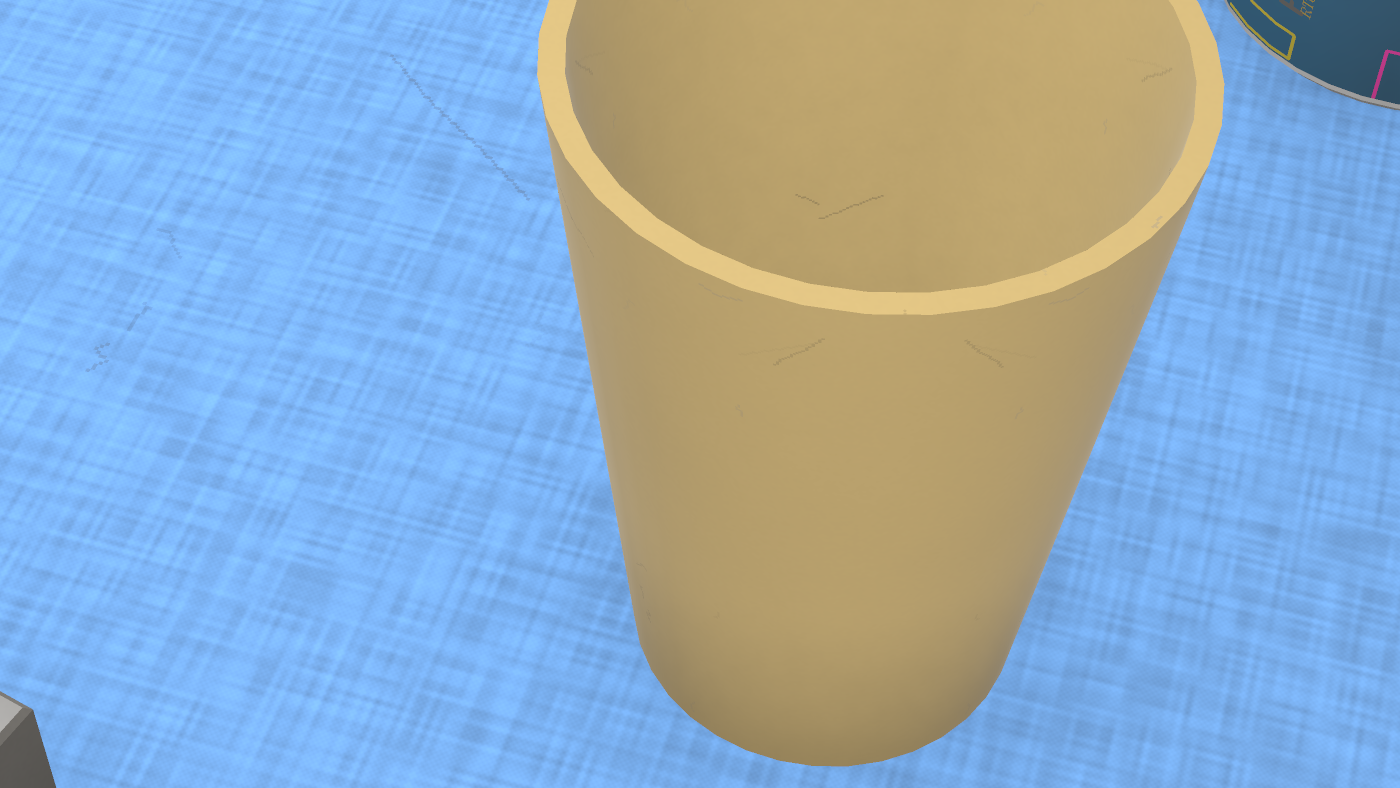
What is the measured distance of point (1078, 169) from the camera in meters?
0.326

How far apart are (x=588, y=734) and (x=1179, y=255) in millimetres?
125

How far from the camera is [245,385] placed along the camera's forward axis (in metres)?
0.393

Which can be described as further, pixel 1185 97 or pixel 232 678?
pixel 232 678

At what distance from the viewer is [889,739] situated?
35.0 cm

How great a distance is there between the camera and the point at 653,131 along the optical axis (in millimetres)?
327

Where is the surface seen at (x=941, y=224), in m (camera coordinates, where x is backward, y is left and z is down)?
(-0.349, -0.031, -0.022)

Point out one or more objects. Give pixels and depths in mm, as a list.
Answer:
- cup [849, 424]: 286 mm

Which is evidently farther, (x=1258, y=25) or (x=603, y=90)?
(x=1258, y=25)

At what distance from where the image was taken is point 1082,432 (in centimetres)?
30.8

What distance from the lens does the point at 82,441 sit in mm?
386

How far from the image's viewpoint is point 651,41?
0.318 meters

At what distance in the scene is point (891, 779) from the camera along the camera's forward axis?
35.3cm

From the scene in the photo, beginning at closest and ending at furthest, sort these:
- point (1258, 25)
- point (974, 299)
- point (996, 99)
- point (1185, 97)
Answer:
point (974, 299) → point (1185, 97) → point (996, 99) → point (1258, 25)

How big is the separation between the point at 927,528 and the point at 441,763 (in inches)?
3.28

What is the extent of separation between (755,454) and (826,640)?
39mm

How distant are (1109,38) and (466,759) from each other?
0.411 feet

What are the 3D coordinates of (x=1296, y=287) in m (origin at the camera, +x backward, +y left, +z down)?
(-0.411, -0.091, -0.016)
